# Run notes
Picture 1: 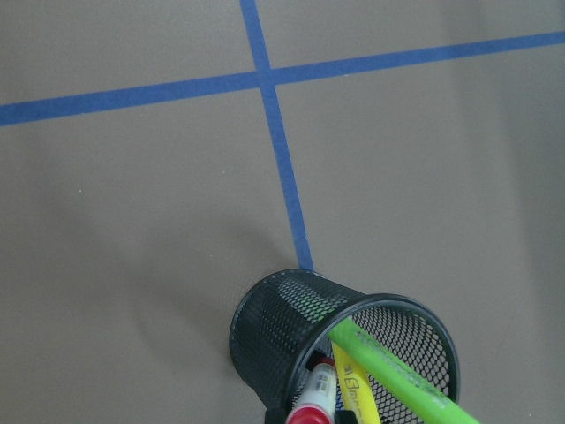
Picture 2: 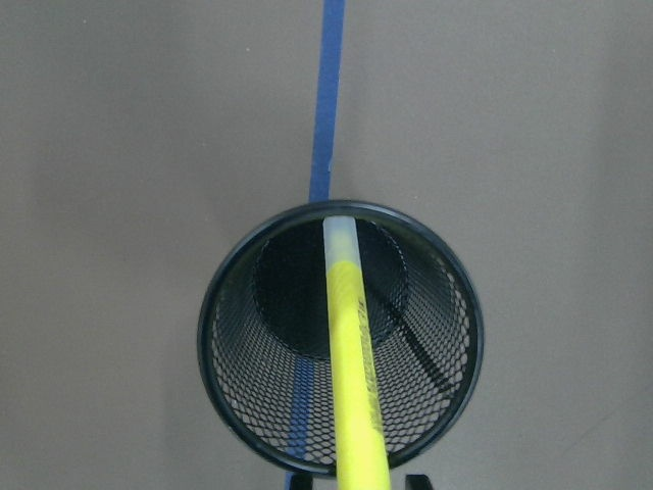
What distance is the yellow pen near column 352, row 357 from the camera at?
166 mm
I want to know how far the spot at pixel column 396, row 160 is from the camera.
239 mm
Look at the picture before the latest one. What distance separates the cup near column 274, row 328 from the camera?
206 mm
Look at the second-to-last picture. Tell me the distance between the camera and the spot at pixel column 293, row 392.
168 mm
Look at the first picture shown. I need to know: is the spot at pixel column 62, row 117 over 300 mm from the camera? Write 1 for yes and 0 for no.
0
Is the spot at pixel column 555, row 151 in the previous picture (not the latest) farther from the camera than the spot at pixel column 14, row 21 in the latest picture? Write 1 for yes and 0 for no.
1
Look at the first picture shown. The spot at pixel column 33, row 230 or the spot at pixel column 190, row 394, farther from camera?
the spot at pixel column 190, row 394
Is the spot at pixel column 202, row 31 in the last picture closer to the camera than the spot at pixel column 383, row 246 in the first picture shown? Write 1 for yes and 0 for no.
1
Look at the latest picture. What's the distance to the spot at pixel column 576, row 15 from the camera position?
232 mm
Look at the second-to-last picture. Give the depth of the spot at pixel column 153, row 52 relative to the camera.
230 mm
